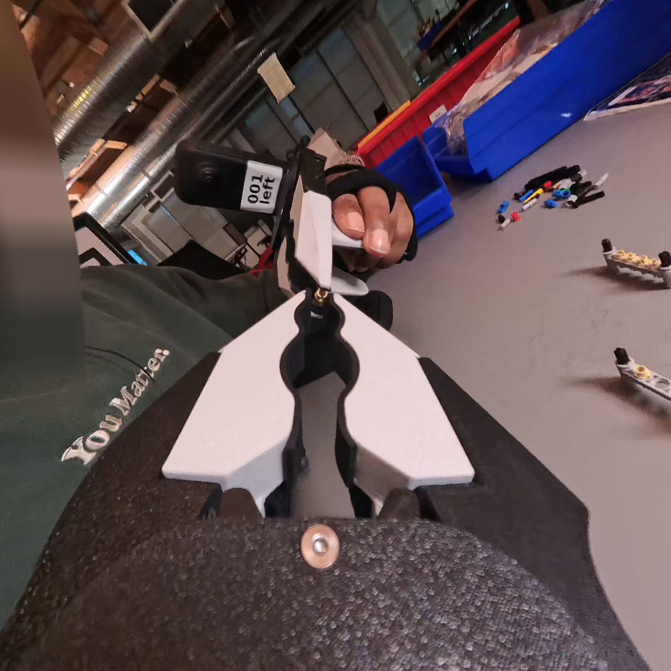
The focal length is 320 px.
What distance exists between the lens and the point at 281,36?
437.6cm

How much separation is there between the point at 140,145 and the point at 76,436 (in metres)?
5.625

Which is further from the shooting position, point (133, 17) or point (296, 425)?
point (133, 17)

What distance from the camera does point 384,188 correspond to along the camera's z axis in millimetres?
197

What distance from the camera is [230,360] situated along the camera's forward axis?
0.301 ft

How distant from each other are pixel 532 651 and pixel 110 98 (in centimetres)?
437.1

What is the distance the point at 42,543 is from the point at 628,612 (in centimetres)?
26.6

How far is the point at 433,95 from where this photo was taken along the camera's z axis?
713 mm

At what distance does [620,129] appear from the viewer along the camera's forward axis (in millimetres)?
365

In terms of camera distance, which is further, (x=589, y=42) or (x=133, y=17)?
(x=133, y=17)

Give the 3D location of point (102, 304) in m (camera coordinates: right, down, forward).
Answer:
(-0.232, -0.031, 0.305)

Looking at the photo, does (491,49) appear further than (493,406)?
Yes

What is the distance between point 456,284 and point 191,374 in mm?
318

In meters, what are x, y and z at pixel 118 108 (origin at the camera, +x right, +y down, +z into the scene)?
(-2.256, -2.365, 3.105)

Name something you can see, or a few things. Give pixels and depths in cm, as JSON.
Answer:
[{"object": "red bin", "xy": [414, 117], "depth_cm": 73.7}, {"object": "small tan pin", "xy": [318, 295], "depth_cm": 13.5}]

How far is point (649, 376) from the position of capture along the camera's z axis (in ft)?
0.532

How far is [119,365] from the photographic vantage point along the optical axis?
0.829ft

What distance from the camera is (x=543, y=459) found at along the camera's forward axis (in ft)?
0.577
